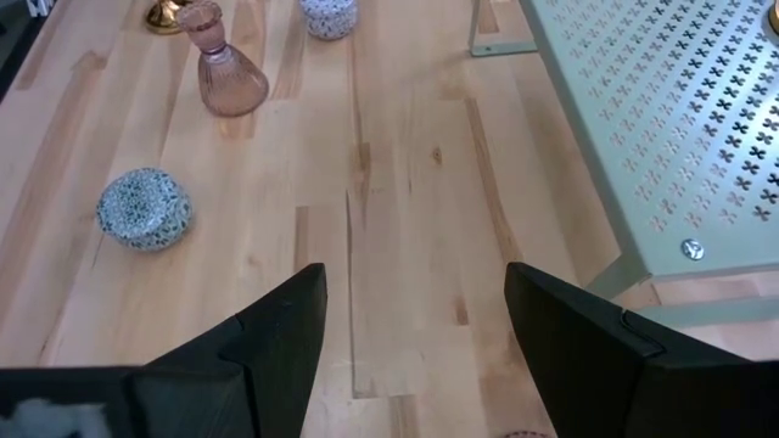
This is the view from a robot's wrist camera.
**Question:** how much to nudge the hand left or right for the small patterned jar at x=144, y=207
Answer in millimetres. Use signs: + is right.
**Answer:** -197

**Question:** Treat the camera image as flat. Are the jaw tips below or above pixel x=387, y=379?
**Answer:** above

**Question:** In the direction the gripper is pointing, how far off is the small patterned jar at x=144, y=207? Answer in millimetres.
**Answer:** 187

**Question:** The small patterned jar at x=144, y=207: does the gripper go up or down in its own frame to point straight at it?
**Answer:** down

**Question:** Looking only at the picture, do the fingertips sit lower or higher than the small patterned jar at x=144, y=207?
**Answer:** lower

